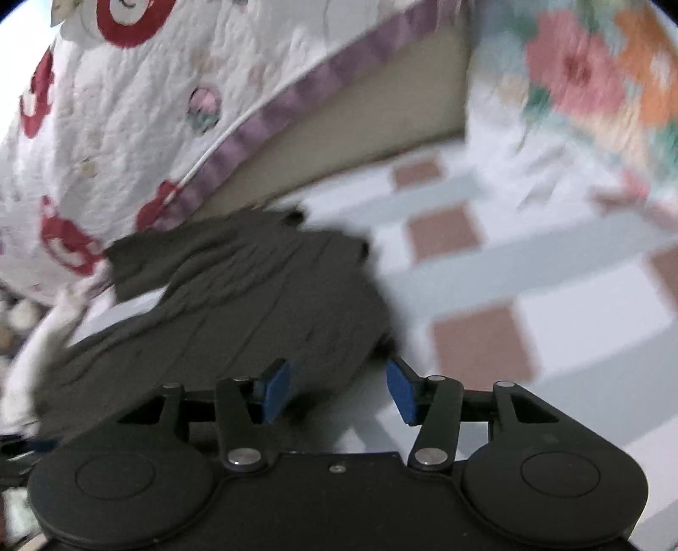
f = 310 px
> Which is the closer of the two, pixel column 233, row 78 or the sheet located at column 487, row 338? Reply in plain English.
The sheet located at column 487, row 338 is closest.
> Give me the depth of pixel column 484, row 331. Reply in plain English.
Roughly 206 mm from the viewpoint.
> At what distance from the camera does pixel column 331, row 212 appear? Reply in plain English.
Its depth is about 381 mm.
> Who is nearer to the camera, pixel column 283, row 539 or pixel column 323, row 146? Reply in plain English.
The closer one is pixel column 283, row 539.
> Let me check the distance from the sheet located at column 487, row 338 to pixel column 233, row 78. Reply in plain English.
The distance is about 436 mm.
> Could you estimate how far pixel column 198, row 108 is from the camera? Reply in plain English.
369 mm, roughly.
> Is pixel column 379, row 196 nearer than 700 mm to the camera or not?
yes
